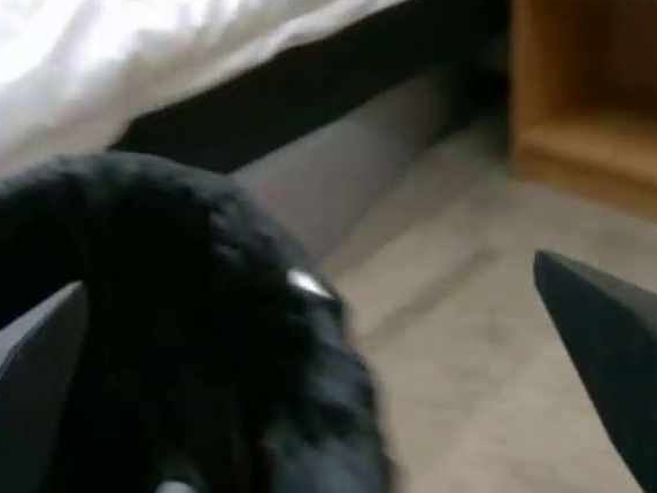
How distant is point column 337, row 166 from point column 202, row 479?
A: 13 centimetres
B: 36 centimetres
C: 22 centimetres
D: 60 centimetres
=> D
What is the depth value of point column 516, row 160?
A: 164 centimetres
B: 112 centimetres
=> B
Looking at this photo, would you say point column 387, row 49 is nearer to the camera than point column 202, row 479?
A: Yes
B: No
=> B
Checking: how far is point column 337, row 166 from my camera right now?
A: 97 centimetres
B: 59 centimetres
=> A
